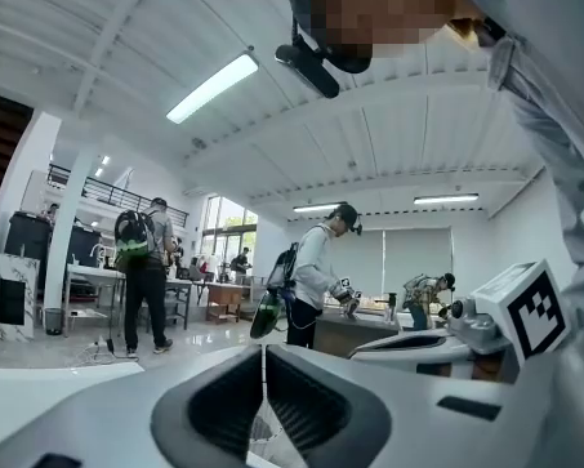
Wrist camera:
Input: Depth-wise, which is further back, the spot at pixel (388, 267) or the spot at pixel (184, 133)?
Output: the spot at pixel (388, 267)
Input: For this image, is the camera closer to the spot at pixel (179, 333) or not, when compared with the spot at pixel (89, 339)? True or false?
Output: false
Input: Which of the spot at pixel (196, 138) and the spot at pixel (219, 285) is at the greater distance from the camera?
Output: the spot at pixel (219, 285)
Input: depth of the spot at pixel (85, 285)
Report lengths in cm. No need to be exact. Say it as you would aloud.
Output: one hundred sixty-two centimetres
